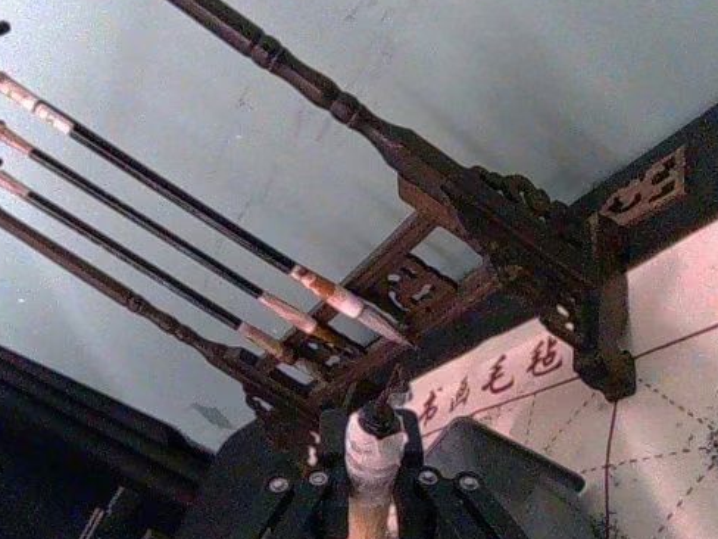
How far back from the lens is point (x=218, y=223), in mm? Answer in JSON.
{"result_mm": 302}

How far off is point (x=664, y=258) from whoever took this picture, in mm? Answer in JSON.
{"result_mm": 269}

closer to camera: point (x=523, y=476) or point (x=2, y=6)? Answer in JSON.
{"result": "point (x=523, y=476)"}

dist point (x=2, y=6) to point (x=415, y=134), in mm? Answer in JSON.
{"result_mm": 348}

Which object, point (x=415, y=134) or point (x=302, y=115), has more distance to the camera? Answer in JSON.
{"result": "point (x=302, y=115)"}

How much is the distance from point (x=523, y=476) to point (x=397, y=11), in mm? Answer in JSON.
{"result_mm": 248}

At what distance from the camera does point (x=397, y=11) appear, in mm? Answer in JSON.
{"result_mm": 321}

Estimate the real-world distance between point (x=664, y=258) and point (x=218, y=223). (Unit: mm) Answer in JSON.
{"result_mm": 218}

